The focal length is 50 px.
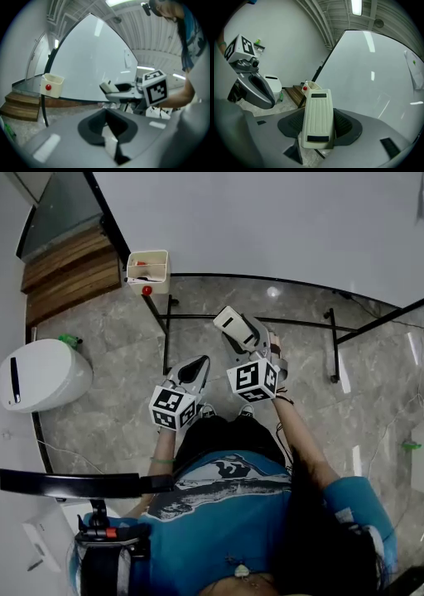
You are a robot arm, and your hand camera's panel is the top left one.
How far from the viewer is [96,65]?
0.416 m

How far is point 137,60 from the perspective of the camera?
0.915 metres

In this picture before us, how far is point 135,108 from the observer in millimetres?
129

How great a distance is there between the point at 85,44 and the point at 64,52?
0.580 ft

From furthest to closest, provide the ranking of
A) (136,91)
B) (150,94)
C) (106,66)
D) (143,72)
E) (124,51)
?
(143,72) > (124,51) > (106,66) > (136,91) > (150,94)

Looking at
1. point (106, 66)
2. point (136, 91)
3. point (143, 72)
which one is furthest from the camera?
point (143, 72)

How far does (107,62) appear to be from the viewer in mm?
481

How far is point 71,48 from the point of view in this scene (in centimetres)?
27.3

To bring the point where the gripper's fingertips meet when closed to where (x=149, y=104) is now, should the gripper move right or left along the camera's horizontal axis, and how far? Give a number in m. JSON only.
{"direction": "right", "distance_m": 0.105}

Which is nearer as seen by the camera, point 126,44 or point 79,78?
point 79,78

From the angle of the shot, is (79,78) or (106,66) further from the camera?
(106,66)

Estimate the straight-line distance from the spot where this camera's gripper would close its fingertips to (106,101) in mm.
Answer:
486

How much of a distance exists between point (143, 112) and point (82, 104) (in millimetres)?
1934

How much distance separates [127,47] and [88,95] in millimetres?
888

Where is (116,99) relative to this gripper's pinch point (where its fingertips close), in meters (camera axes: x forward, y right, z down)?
(0.046, 0.027, -0.005)

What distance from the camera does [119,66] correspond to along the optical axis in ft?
1.981

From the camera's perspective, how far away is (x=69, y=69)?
30.0cm

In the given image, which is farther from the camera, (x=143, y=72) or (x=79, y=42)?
(x=143, y=72)

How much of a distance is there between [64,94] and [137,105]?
0.437m

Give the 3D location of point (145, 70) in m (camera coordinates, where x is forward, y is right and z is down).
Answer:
(3.010, 2.938, -1.036)

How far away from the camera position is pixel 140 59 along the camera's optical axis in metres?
2.302

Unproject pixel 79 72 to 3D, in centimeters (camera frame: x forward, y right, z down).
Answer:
(34.5, -20.0, -8.9)

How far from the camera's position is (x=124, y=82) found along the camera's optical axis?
211 millimetres

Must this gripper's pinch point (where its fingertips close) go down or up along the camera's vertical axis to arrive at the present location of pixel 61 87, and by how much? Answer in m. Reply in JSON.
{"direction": "up", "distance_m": 0.030}

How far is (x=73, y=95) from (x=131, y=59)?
0.965m

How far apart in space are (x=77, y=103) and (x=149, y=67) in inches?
168.11

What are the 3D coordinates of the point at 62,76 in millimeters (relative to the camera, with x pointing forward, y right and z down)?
(278, -303, -52)
